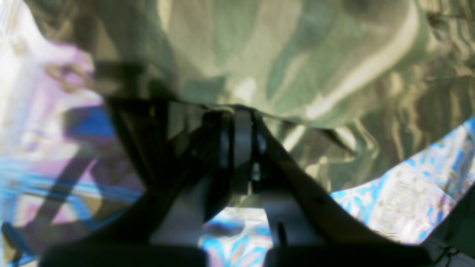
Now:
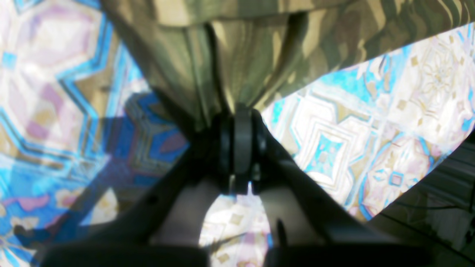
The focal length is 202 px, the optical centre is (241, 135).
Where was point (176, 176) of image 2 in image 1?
on the gripper
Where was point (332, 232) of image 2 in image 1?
on the gripper
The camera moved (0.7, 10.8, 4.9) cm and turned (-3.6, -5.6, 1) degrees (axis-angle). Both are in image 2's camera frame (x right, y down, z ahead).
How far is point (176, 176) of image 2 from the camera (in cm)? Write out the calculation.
Same point in image 1: it moves with the camera, so can't triangulate
Estimated depth: about 7.2 cm
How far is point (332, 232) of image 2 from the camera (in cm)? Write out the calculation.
Same point in image 1: it moves with the camera, so can't triangulate
Estimated depth: about 5.3 cm
